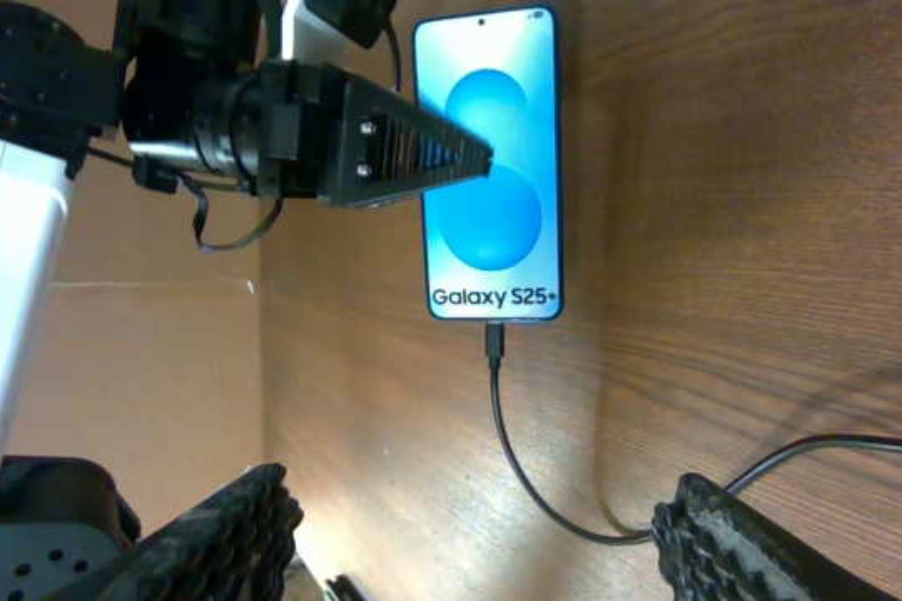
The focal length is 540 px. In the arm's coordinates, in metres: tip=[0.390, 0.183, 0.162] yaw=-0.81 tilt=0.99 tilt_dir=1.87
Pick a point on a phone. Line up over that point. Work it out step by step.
Phone: pixel (500, 167)
Where the gripper would land: (863, 383)
Gap right in the picture ≈ -0.139 m
Gap up in the picture ≈ 0.091 m
Picture right, in the arm's axes = (cos(yaw), sin(yaw)) = (cos(-0.81), sin(-0.81)) = (0.689, -0.724)
Picture up, in the arm's axes = (-sin(yaw), cos(yaw)) = (0.724, 0.689)
Move = gap right × picture right + gap up × picture up = -0.139 × (0.689, -0.724) + 0.091 × (0.724, 0.689) = (-0.030, 0.163) m
Goal = tip + move = (0.390, 0.183) + (-0.030, 0.163) = (0.360, 0.346) m
Distance to move = √((-0.030)² + 0.163²) = 0.166 m
Lined up to begin with (within 0.02 m)? 0.166 ≥ 0.02, so no
